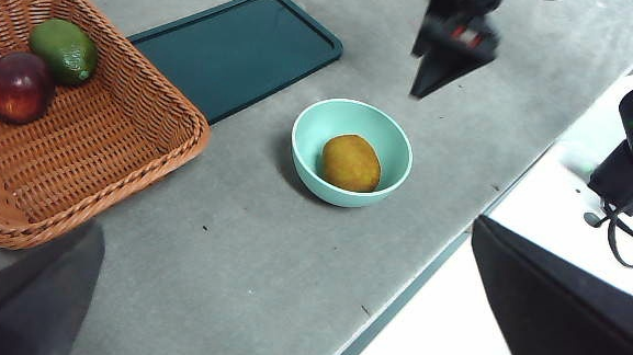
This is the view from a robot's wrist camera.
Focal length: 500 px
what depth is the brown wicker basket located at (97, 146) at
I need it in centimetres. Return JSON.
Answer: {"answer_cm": 48.6}
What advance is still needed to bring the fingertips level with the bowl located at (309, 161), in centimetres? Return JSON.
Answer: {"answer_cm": 35.8}
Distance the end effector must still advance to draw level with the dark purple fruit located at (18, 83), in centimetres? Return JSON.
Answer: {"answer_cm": 32.7}
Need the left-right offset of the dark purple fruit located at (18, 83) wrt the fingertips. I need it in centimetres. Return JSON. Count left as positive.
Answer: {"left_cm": 24.7}
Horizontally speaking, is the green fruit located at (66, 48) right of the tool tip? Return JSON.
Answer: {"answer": false}
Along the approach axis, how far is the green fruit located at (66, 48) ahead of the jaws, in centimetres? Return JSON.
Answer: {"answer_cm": 38.1}
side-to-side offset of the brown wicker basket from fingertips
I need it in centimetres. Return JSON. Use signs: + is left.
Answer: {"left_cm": 18.9}
